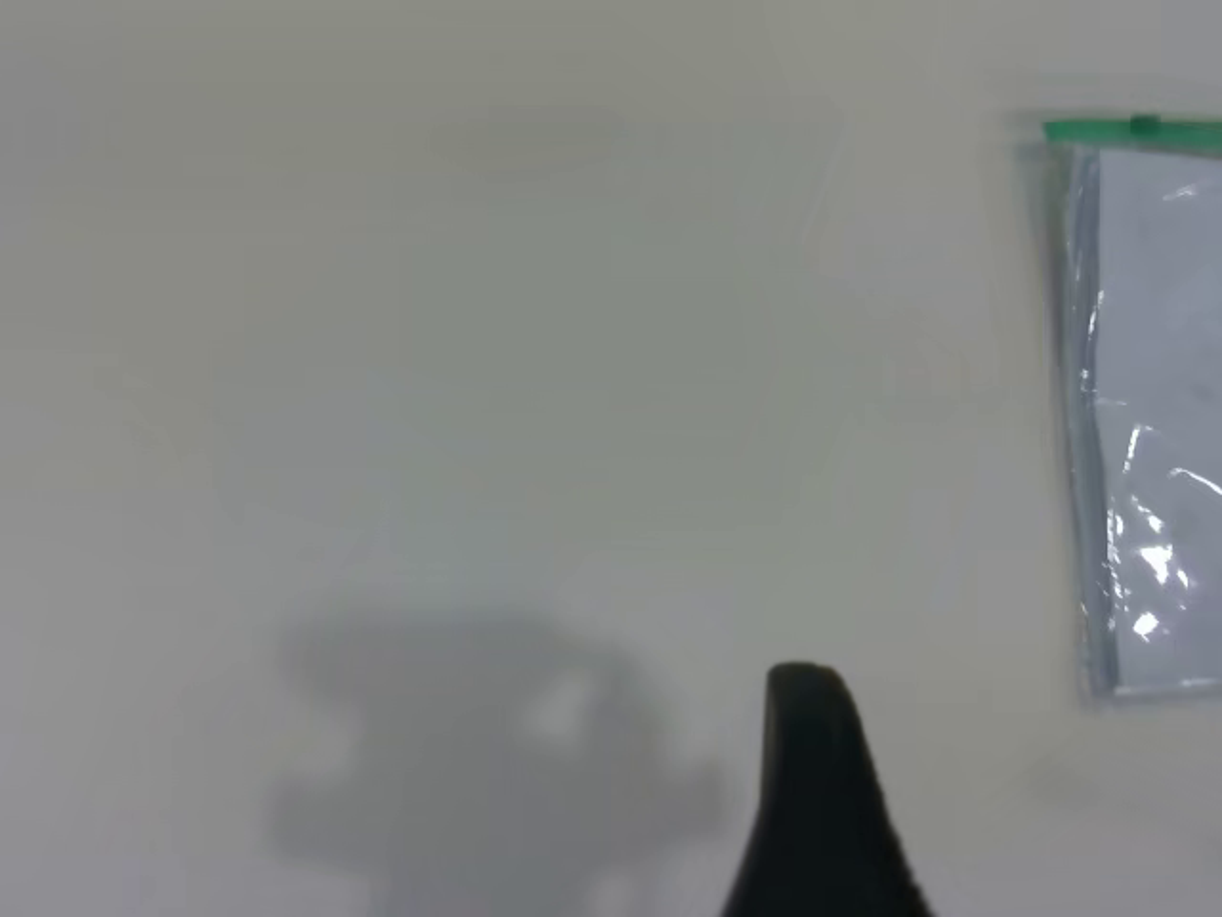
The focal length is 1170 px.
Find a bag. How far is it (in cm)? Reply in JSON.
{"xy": [1156, 423], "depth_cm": 47.8}
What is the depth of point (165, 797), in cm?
42.5
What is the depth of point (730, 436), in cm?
47.1
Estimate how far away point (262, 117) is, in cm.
48.2
